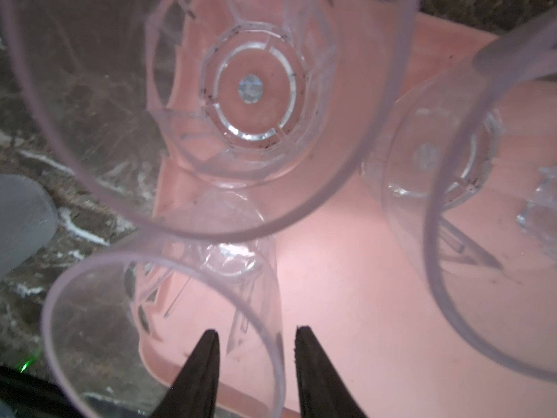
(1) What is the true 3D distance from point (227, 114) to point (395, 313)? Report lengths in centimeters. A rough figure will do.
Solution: 16 cm
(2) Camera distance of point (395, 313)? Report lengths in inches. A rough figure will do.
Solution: 7 in
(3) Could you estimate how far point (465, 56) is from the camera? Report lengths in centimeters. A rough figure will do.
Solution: 12 cm
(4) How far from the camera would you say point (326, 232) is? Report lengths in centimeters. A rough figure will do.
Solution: 15 cm
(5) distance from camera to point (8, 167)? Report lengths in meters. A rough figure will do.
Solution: 0.15 m
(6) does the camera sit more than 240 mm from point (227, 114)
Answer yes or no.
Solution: no
